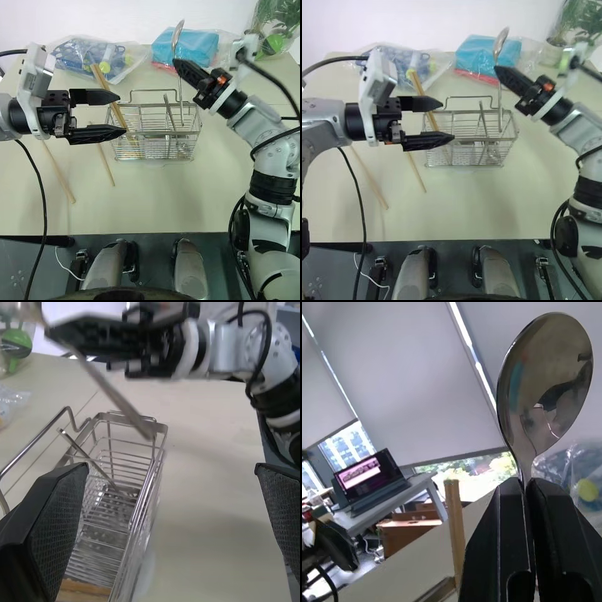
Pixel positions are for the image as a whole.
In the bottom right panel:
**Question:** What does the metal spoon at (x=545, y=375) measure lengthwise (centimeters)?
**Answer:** About 5 cm

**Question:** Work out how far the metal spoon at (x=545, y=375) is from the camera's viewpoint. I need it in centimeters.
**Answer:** About 11 cm

